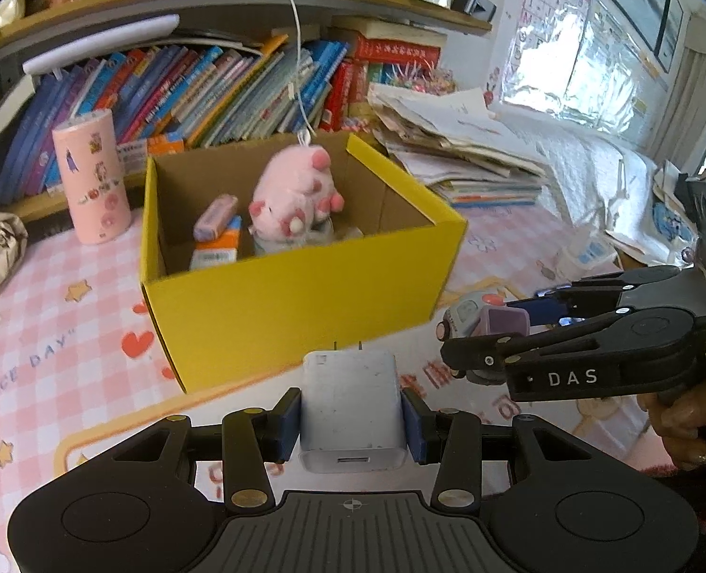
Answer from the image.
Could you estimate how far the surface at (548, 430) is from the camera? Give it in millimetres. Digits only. 78
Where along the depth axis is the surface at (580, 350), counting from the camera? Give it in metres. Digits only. 0.122
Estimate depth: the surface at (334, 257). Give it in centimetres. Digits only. 23.3
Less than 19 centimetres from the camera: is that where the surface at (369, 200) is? no
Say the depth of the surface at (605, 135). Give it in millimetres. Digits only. 1577
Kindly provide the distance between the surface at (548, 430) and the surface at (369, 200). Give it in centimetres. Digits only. 35.1
